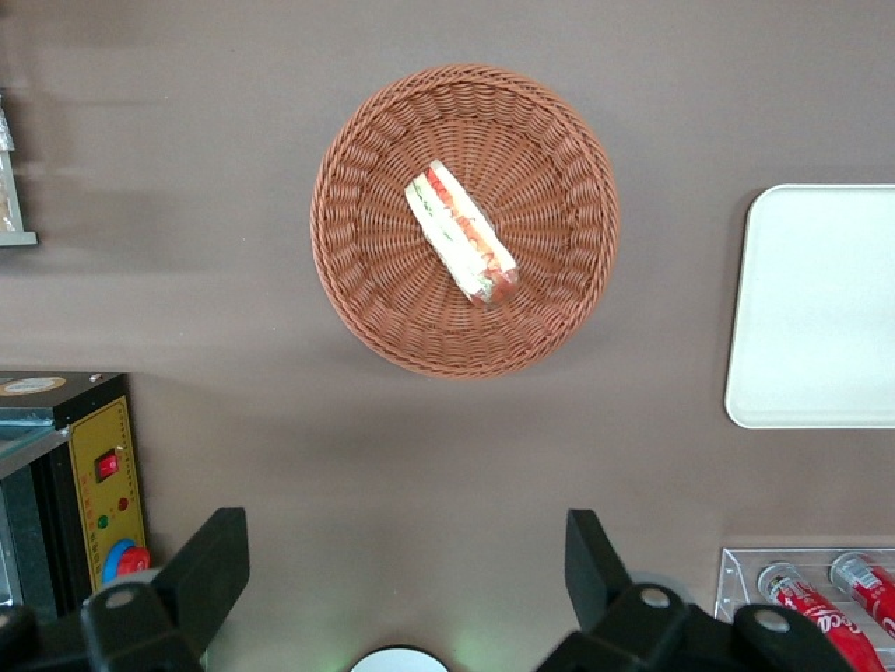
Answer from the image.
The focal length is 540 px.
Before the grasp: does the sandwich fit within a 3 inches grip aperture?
yes

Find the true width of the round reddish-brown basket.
approx. 11.5 inches

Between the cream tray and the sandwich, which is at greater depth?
the cream tray

